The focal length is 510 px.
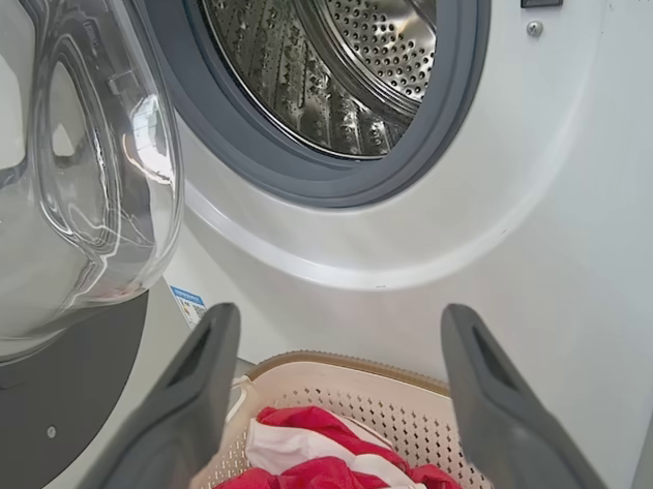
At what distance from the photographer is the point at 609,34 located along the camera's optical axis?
25.5 cm

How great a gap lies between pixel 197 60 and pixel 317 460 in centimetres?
41.4

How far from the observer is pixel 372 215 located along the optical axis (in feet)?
1.486

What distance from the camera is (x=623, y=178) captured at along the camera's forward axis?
0.957 ft

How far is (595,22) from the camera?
26.6 centimetres

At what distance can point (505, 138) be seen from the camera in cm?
34.0

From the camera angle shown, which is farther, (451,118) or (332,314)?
(332,314)

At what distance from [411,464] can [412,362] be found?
0.400 feet

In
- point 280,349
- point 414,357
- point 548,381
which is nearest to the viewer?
point 548,381

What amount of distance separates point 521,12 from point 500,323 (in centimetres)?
23.3

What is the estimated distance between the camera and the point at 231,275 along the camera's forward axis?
2.006 feet

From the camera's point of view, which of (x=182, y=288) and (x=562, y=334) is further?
(x=182, y=288)

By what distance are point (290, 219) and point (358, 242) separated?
8.2 centimetres

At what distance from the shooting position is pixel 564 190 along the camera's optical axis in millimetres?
316

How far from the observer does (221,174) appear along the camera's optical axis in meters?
0.539

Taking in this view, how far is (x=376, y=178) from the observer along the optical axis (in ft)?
1.375

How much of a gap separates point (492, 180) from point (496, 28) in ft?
0.345

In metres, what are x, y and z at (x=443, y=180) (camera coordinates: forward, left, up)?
(0.390, -0.090, 0.050)

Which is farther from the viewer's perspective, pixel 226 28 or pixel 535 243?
pixel 226 28

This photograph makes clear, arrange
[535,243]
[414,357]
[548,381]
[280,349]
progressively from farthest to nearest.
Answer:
1. [280,349]
2. [414,357]
3. [548,381]
4. [535,243]

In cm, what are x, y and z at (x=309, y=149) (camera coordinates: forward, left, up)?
(52.6, 1.7, 10.0)

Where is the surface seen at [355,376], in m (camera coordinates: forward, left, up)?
(0.542, -0.031, -0.141)

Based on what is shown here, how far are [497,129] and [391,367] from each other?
278 millimetres
